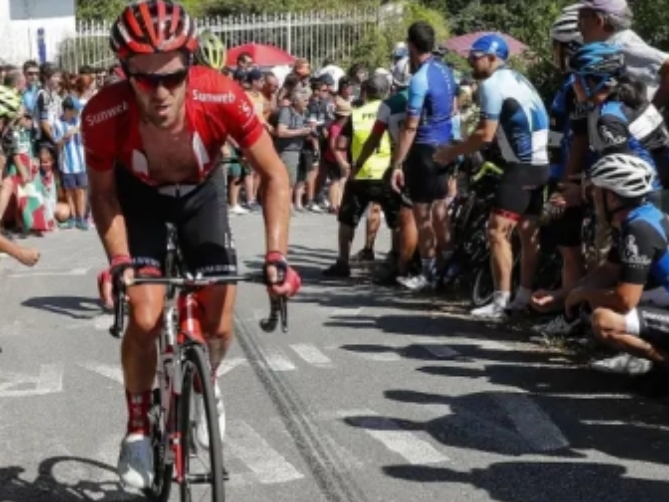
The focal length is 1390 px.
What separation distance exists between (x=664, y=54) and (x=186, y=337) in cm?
502

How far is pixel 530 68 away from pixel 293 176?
8.72 m

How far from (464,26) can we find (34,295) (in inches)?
1502

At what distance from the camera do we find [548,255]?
1157cm

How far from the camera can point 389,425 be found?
298 inches

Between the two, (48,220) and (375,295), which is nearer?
(375,295)

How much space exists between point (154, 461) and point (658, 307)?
3238 mm

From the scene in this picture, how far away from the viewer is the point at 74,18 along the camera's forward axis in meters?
50.6

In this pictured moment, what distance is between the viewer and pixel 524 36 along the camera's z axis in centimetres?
3853

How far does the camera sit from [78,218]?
69.5 ft

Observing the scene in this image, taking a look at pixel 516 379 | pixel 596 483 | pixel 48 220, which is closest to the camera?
pixel 596 483

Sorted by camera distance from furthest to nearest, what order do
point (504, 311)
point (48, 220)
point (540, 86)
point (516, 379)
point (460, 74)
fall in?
point (460, 74) > point (48, 220) > point (540, 86) > point (504, 311) > point (516, 379)

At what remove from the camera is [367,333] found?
10.5m

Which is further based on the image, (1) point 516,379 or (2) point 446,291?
(2) point 446,291

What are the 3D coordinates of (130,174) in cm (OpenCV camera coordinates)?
(-90, -34, 608)

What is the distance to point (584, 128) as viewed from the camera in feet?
30.9

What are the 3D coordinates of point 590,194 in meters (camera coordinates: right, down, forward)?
(1.68, -0.37, 9.20)

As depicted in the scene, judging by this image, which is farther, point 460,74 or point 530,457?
point 460,74

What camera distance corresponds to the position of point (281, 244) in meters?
5.79

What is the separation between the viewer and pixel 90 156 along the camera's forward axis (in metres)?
5.93

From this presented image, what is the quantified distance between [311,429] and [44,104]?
1553 cm

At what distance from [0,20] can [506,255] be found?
41.2 meters

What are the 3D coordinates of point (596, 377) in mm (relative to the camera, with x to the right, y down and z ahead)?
(1599, 773, 8528)
